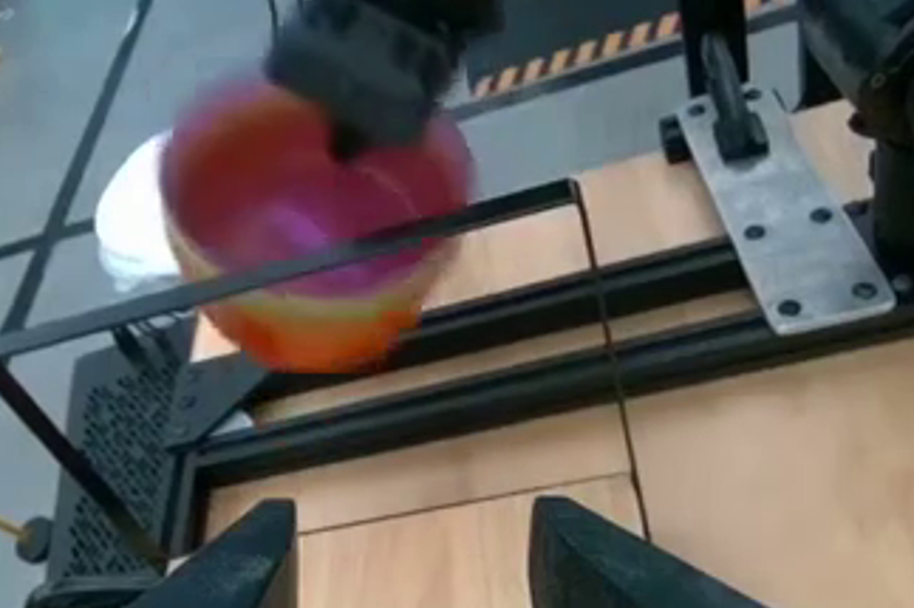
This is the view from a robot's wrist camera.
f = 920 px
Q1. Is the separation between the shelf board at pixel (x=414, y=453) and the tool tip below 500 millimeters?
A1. yes

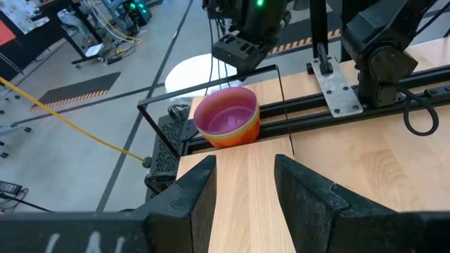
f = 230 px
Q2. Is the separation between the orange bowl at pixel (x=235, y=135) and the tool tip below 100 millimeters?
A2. no

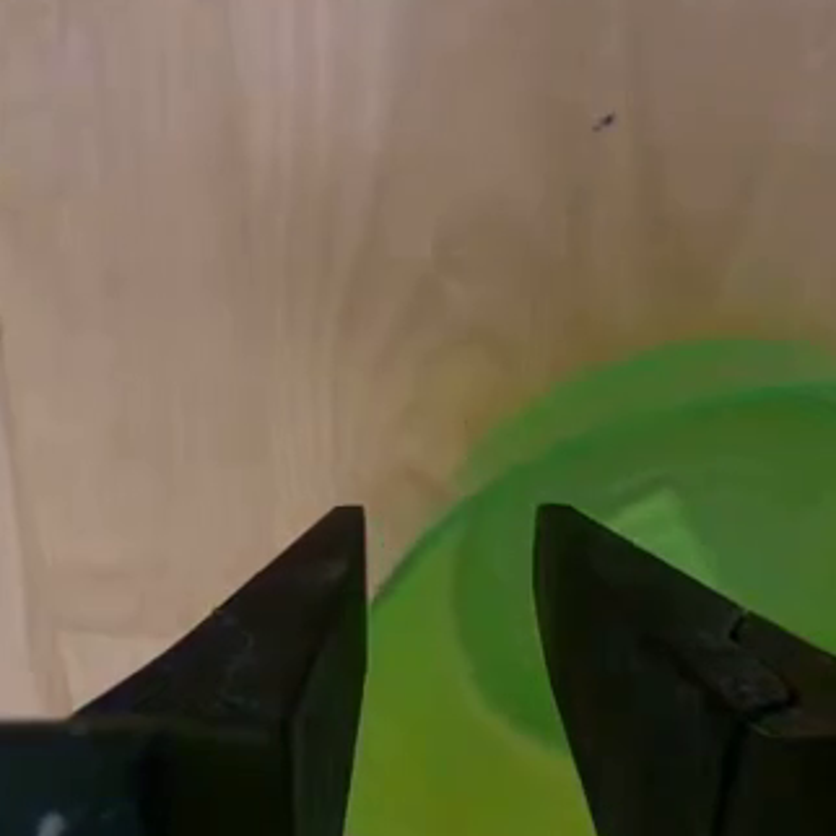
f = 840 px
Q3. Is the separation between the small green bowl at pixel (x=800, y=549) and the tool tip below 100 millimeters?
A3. yes

